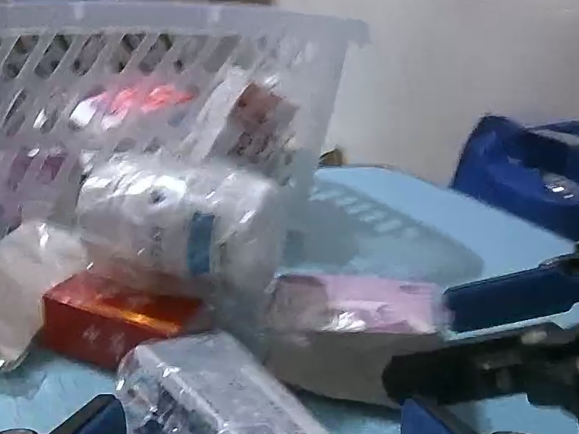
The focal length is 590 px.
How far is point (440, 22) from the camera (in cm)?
87.7
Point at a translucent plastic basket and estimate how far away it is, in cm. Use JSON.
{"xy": [74, 31], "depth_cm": 22.2}
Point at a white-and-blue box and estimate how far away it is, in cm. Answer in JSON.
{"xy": [231, 422], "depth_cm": 13.1}
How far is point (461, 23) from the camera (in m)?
0.84
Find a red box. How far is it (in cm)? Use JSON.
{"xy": [113, 321], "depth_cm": 19.6}
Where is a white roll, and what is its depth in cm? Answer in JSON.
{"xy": [176, 211], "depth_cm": 18.8}
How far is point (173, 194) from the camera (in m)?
0.19
